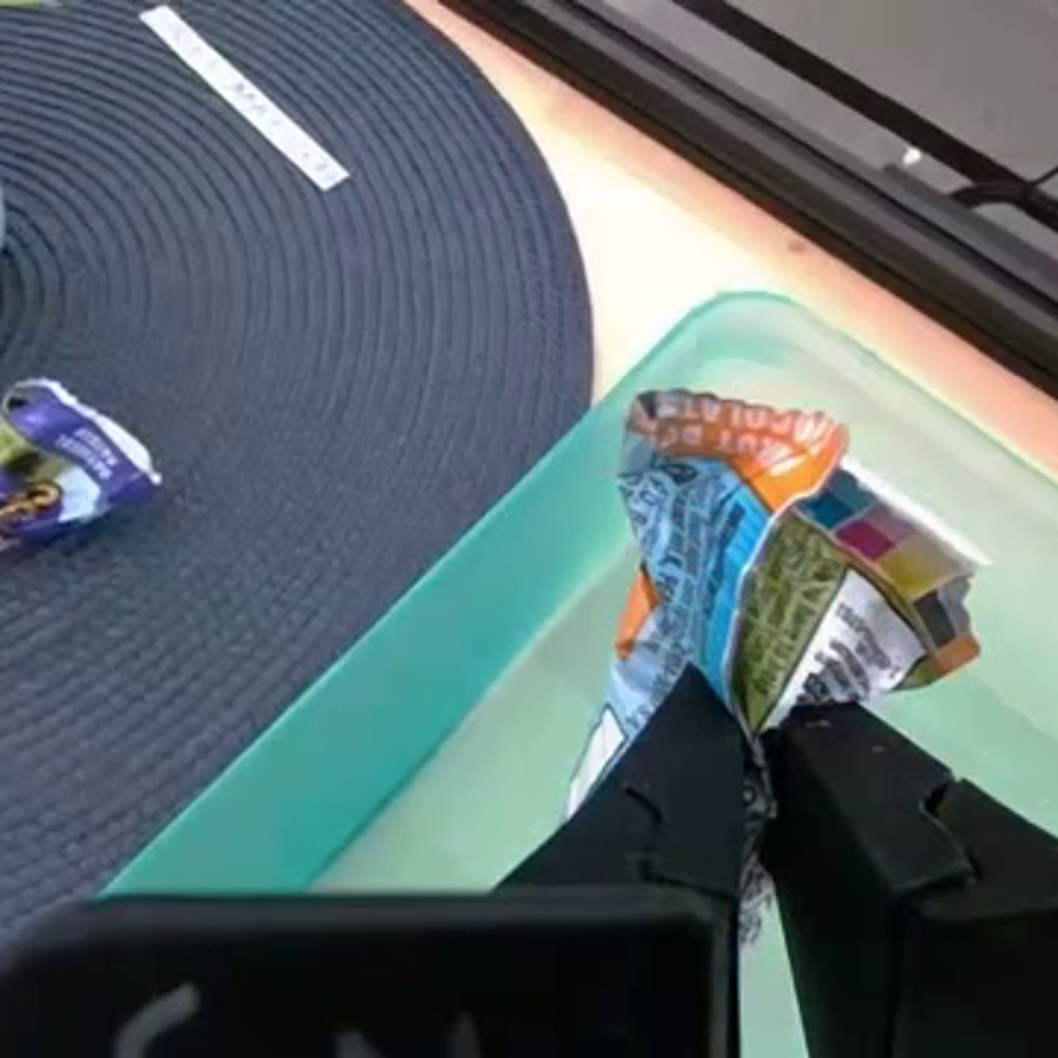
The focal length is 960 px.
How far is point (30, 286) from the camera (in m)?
0.255
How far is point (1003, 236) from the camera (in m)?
0.297
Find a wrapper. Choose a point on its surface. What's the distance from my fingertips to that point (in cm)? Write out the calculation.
Where the fingertips would meet: at (746, 697), depth ≈ 10.9 cm
Wrapper: at (803, 583), depth ≈ 9.4 cm
Forward = object depth - fingertip depth = 9.4 - 10.9 = -1.5 cm
Right of the fingertips ≈ 0.4 cm
Down from the fingertips ≈ -1.4 cm
Distance = √(forward² + right² + down²) = √((-1.5)² + 0.4² + (-1.4)²) = 2.1 cm
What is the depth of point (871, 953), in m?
0.066
